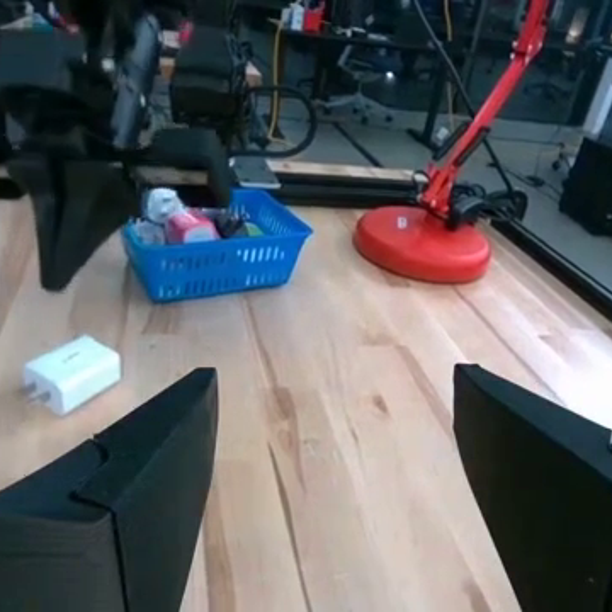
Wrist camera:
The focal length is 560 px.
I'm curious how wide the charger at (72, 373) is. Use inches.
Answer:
That'd be about 1.5 in.
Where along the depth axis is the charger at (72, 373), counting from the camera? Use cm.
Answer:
Close to 33.3 cm.
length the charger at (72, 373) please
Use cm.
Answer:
That's around 5.7 cm.
